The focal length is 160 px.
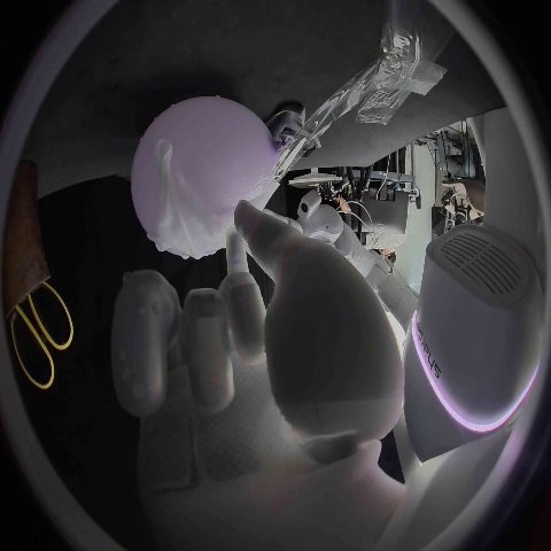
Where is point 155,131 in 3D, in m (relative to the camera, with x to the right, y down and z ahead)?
(-0.104, -0.103, 0.092)

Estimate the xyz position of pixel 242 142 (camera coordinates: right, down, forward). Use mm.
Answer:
(-25, -90, 112)

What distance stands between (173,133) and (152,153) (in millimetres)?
26

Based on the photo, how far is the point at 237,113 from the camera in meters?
0.108

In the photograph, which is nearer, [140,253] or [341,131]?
[341,131]

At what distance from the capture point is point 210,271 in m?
0.947

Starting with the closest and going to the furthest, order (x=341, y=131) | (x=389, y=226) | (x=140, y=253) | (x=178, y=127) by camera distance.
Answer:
(x=178, y=127)
(x=341, y=131)
(x=140, y=253)
(x=389, y=226)

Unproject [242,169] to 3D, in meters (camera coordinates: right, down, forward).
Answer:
(-0.025, -0.072, 0.119)

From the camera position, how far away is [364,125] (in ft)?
0.703

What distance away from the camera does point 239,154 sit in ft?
0.372

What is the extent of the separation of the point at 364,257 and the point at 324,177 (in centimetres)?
117.3

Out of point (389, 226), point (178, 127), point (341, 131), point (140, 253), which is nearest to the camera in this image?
point (178, 127)

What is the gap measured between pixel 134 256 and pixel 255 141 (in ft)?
2.133

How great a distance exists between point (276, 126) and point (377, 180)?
4.480ft

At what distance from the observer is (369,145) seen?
1.002 ft

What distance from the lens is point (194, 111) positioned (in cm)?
9.3

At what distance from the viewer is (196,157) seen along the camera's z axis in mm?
103

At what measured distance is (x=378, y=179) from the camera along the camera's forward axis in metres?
1.065

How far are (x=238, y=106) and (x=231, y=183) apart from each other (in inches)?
2.61

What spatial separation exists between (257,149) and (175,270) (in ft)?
2.477

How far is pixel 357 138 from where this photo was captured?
0.276 meters

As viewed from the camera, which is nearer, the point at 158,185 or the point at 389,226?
the point at 158,185

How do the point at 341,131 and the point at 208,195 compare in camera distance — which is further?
the point at 341,131
